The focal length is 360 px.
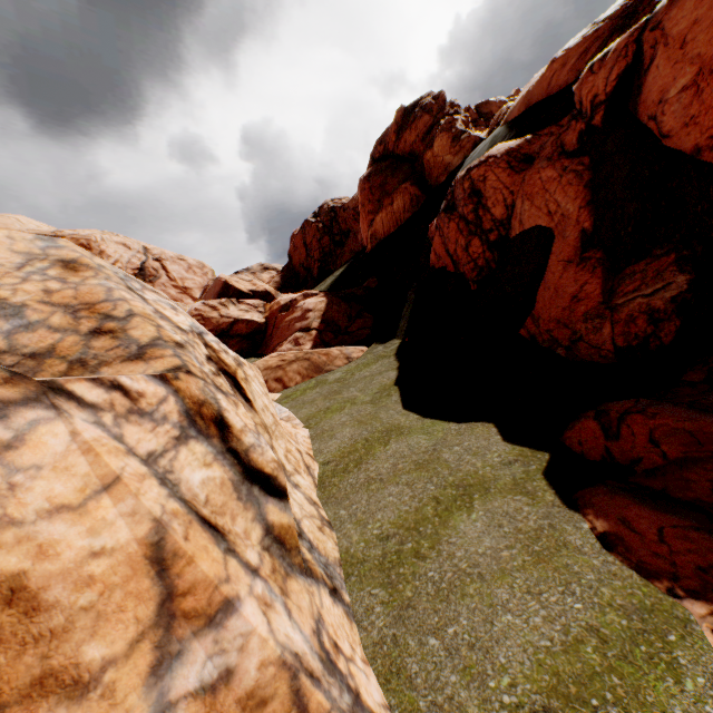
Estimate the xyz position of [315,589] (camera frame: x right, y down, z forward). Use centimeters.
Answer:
(-54, 312, 477)

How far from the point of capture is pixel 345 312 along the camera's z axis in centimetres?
2236

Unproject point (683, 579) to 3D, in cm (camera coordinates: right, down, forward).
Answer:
(405, 277, 442)

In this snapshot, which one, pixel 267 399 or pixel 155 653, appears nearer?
pixel 155 653

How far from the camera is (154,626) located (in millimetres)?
2875

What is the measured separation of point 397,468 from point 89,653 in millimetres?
6306

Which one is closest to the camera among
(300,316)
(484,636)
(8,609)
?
(8,609)

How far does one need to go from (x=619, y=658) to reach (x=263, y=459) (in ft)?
15.8

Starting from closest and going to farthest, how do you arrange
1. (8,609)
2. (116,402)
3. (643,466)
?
(8,609) < (116,402) < (643,466)

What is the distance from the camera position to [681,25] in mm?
8273

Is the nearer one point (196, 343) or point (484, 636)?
point (484, 636)

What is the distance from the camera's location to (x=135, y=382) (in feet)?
14.1

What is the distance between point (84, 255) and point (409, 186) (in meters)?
25.8

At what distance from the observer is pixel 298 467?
7688 millimetres

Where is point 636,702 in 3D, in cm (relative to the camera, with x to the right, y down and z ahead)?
(277, 342, 352)

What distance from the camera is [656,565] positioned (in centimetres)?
468

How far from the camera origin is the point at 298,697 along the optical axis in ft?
10.3

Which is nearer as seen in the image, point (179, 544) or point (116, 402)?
point (179, 544)

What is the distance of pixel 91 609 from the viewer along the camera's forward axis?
8.79 ft

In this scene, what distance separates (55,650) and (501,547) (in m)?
5.45

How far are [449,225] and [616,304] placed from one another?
315 inches

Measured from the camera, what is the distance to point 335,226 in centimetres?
4866

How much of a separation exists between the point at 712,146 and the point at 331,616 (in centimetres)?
1202
